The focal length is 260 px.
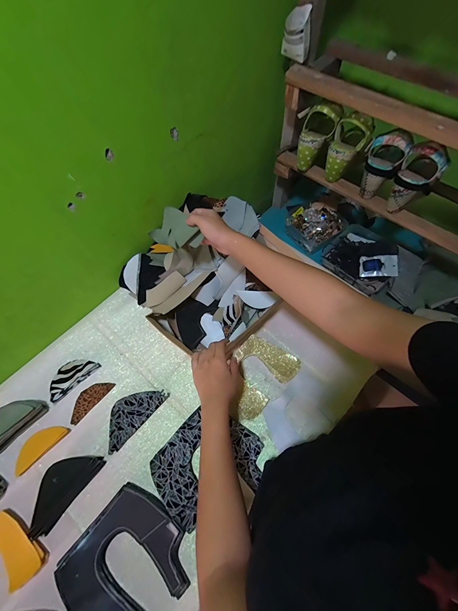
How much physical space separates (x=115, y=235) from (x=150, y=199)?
11.4 cm

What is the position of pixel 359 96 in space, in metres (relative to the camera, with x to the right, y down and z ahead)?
(0.263, -0.420, 0.533)

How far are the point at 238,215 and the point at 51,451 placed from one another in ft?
2.180

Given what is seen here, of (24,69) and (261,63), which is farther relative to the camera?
(261,63)

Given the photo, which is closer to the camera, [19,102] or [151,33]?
[19,102]

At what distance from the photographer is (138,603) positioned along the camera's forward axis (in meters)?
0.446

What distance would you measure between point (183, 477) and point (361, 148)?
827 millimetres

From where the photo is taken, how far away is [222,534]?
12.07 inches

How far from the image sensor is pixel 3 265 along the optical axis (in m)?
0.465

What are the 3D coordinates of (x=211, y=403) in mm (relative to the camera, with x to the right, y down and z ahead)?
(-29, 161, 435)

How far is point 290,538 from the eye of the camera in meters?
0.364

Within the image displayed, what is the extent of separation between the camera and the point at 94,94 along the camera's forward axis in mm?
408

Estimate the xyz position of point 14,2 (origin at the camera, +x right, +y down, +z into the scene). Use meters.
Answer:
(-0.241, -0.341, 0.298)

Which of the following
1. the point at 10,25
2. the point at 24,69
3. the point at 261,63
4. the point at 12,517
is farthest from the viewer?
the point at 261,63

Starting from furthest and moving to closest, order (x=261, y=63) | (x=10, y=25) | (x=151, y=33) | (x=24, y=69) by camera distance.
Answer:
(x=261, y=63) > (x=151, y=33) > (x=24, y=69) > (x=10, y=25)

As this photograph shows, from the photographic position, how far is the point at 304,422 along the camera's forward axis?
55.9 centimetres

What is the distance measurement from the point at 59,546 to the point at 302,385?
54.8cm

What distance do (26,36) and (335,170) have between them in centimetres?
61.5

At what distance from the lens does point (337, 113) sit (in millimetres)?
610

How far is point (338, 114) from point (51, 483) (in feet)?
3.195

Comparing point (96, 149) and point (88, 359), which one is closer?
point (96, 149)

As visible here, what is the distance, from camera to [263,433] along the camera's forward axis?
1.801ft

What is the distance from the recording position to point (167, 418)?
0.569 m
